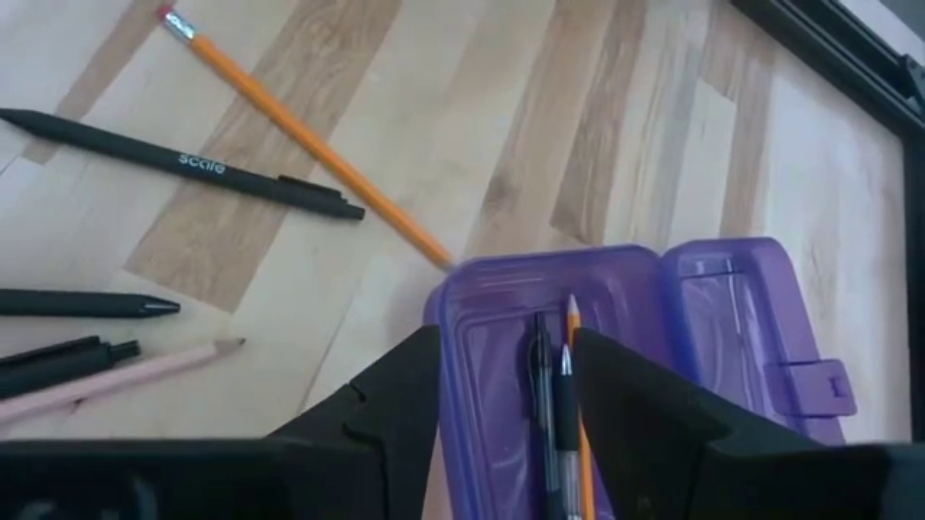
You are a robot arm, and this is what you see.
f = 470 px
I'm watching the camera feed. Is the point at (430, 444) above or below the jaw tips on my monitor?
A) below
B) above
A
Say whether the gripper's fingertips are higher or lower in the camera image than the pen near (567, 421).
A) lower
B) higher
B
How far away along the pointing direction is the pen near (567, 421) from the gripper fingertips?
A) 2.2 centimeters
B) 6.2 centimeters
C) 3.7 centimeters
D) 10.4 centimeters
D
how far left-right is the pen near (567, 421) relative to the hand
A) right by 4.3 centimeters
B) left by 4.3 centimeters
A
